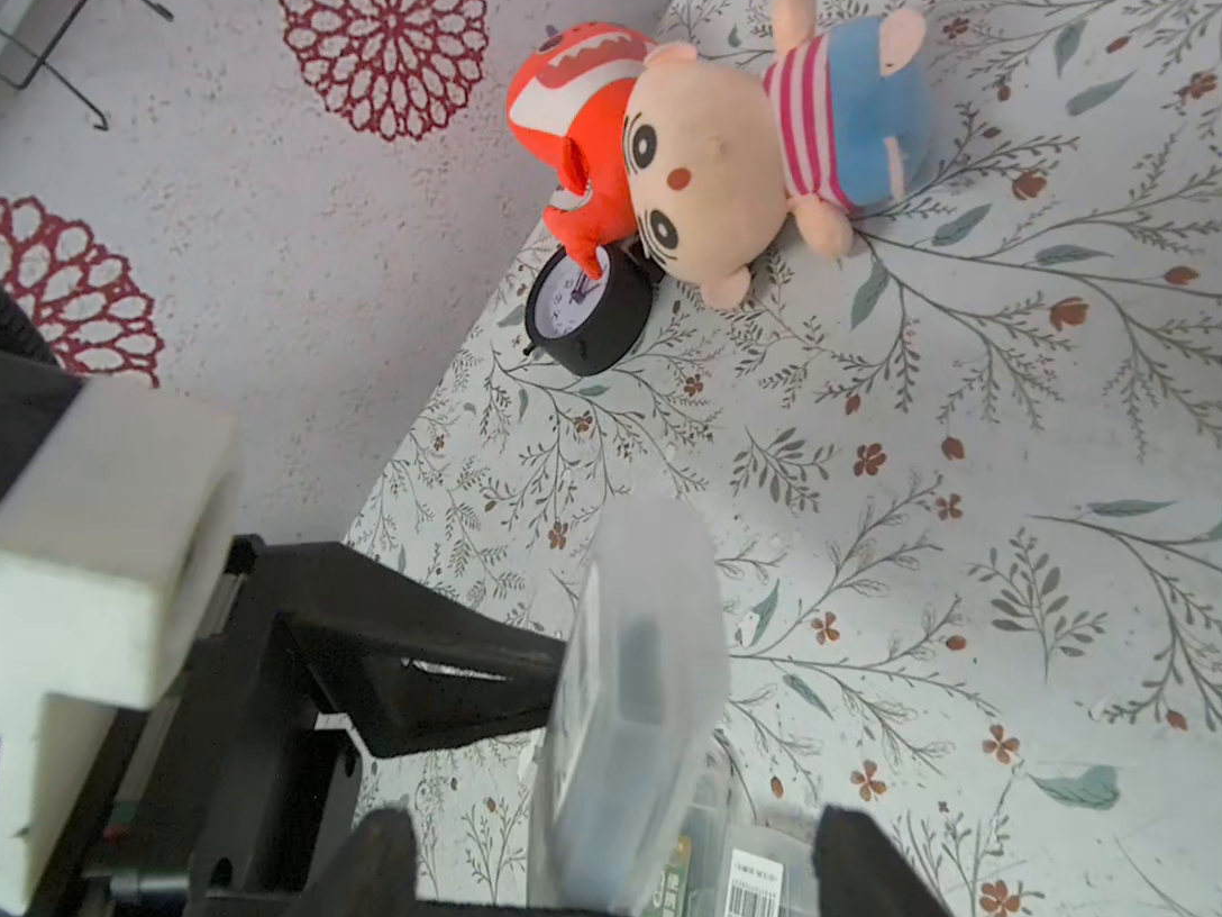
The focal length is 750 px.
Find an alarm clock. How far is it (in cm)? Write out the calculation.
Pixel: (583, 312)
Endpoints: (552, 357), (628, 248)
Apparent size = √((628 - 552)² + (357 - 248)²) = 133 px
Real size ≈ 8.5 cm
Distance from the camera = focal length · real size / apparent size = 750 · 8.5 / 133 = 47.9 cm
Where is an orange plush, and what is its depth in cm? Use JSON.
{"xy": [568, 92], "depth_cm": 53.3}
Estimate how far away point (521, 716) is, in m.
0.192
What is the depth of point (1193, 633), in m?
0.267
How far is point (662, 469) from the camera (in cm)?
46.0
